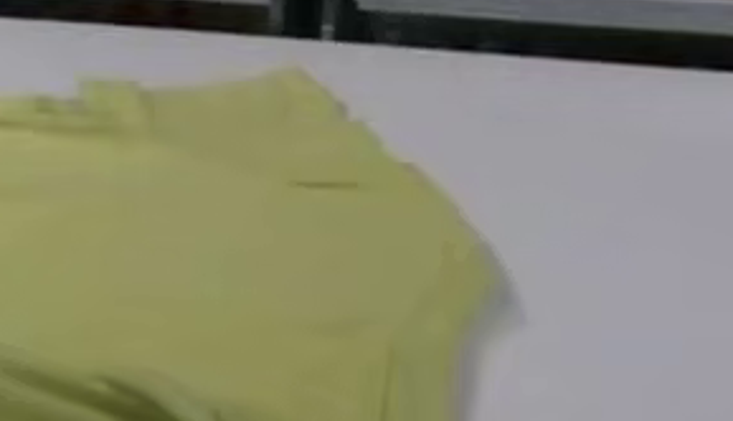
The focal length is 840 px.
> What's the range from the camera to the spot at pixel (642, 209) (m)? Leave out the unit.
0.438
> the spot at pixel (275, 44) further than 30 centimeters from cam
yes
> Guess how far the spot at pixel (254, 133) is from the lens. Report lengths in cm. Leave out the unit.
47.2
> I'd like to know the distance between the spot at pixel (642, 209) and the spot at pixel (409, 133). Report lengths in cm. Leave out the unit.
12.8
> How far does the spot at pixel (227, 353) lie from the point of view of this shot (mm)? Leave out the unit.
301
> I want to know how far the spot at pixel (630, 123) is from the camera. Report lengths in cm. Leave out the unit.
53.2
